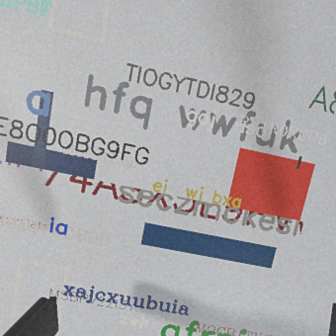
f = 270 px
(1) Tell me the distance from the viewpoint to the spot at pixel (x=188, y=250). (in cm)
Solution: 10.6
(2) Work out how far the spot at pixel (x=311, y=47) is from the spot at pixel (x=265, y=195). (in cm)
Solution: 5.8
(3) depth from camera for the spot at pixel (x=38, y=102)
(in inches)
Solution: 4.2
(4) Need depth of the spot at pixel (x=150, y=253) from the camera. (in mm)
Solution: 107
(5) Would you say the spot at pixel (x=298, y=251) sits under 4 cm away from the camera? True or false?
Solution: false
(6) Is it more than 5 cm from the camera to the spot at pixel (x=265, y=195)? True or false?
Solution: true
